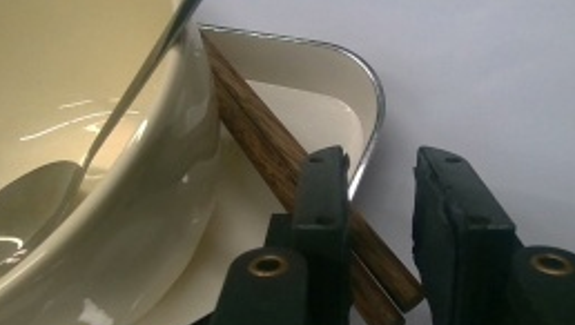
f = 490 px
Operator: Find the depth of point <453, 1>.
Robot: 7.0 inches
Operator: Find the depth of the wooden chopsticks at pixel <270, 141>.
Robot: 5.3 inches
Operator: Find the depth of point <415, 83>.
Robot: 6.4 inches
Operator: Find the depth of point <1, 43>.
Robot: 6.2 inches
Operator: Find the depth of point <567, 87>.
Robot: 5.7 inches
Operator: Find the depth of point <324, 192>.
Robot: 3.2 inches
